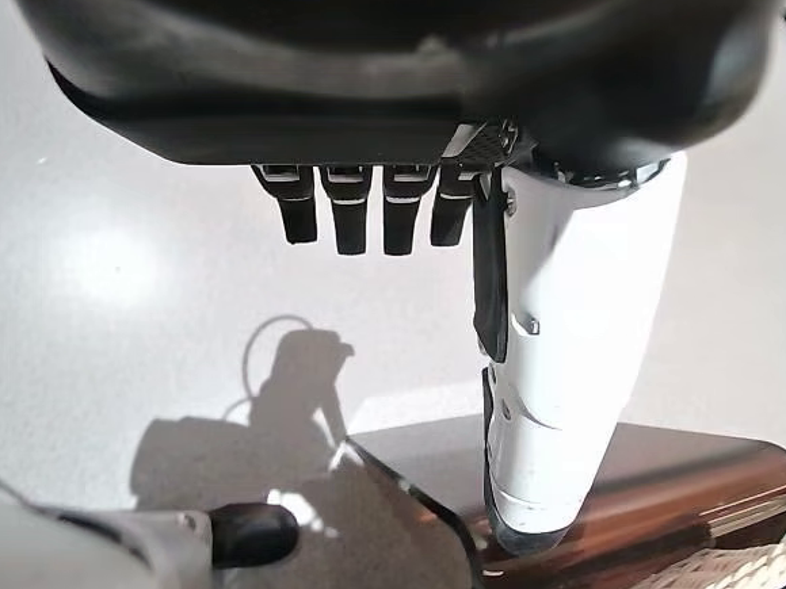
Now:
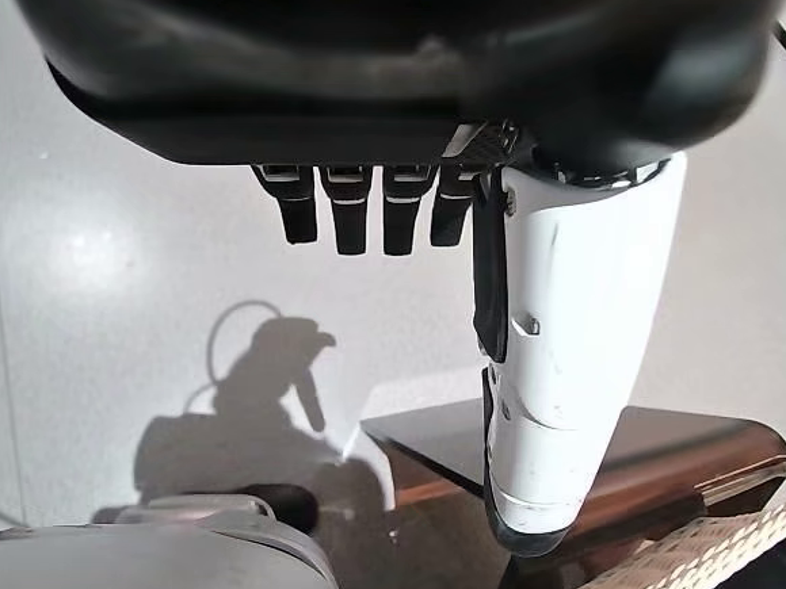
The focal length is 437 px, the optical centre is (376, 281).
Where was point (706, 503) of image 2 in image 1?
[713, 533]
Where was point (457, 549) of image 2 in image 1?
[449, 579]
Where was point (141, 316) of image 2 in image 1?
[126, 321]
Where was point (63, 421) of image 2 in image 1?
[39, 427]
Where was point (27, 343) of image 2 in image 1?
[10, 345]
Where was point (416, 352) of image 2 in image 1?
[410, 365]
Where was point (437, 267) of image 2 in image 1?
[434, 277]
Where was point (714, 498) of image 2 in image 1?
[723, 529]
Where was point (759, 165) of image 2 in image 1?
[782, 177]
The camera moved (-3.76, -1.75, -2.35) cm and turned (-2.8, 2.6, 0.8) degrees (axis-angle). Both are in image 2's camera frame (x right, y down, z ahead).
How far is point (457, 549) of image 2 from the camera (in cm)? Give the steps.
Match in image 1: (449, 579)
Lens distortion: small
Without the rotation = (449, 579) rotated by (2.8, -2.6, -0.8) degrees = (431, 546)
Parallax in x = 431 - 457 = -26 px
Pixels from centre = 431 - 376 = 55 px
Depth = (focal length × move right - pixels from centre × move ahead) / parallax = (437 × (-3.76) - 55 × (-2.35)) / (-26) = (-1643.12 - (-129.25)) / (-26) = -1513.87 / (-26) = 58.2 cm
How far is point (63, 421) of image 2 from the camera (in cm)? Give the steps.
Match in image 1: (39, 427)
Lens distortion: small
Without the rotation = (39, 427) rotated by (2.8, -2.6, -0.8) degrees = (14, 413)
Parallax in x = 14 - 63 = -49 px
Pixels from centre = 14 - 376 = -362 px
Depth = (focal length × move right - pixels from centre × move ahead) / parallax = (437 × (-3.76) - (-362) × (-2.35)) / (-49) = (-1643.12 - 850.7) / (-49) = -2493.82 / (-49) = 50.9 cm
